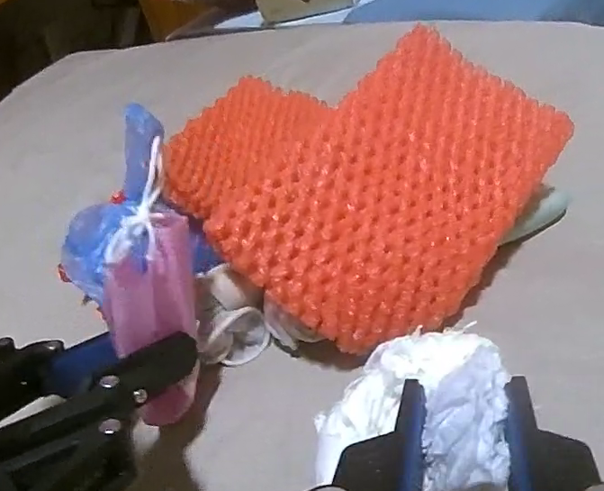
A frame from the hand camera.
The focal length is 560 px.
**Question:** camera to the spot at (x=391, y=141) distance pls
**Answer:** That's 8.8 inches.

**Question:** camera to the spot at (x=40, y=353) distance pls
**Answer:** That's 8.0 inches.

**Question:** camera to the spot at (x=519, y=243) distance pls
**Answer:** That's 9.6 inches.

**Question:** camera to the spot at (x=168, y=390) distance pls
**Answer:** That's 8.3 inches.

